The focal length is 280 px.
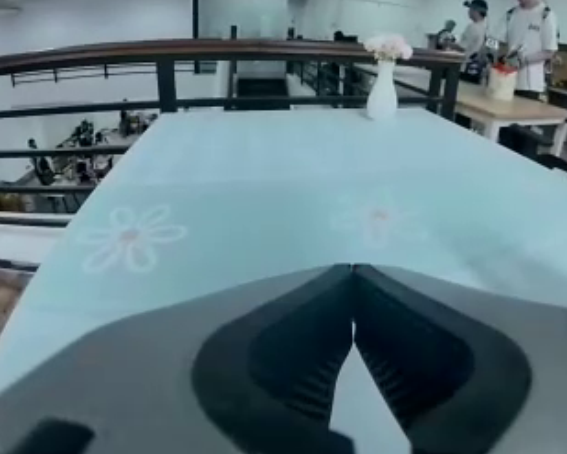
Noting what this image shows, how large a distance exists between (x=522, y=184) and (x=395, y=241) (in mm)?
370

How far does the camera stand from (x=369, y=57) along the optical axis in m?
0.91

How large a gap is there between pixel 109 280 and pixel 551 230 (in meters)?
0.64

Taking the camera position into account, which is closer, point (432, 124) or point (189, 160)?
point (189, 160)

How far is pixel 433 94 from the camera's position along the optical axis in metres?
1.17

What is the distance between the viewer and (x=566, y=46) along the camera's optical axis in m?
2.13

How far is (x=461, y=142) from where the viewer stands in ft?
2.17

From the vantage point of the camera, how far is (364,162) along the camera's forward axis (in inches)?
22.89

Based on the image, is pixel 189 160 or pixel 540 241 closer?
pixel 540 241

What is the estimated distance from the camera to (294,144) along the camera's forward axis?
0.67 m

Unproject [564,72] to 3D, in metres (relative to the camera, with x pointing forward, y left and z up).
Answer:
(2.289, -4.066, 1.925)

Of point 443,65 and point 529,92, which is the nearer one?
point 443,65

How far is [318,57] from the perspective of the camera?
90.2 cm

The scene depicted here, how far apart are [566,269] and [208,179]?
61.0 centimetres

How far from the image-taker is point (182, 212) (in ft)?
1.49

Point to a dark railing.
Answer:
(37, 59)

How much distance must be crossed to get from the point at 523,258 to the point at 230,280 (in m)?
0.39

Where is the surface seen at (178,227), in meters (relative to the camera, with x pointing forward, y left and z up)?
(0.424, 0.154, -0.005)
